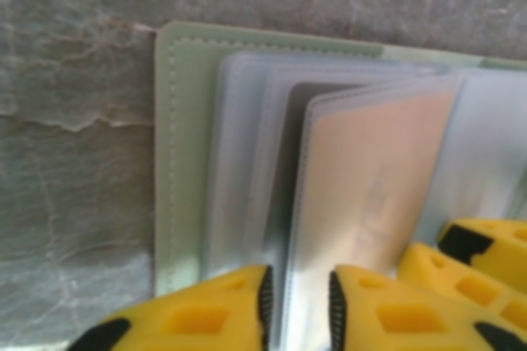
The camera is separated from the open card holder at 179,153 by nine centimetres.
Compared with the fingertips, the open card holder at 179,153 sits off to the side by three centimetres left.
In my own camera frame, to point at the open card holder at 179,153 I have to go up.
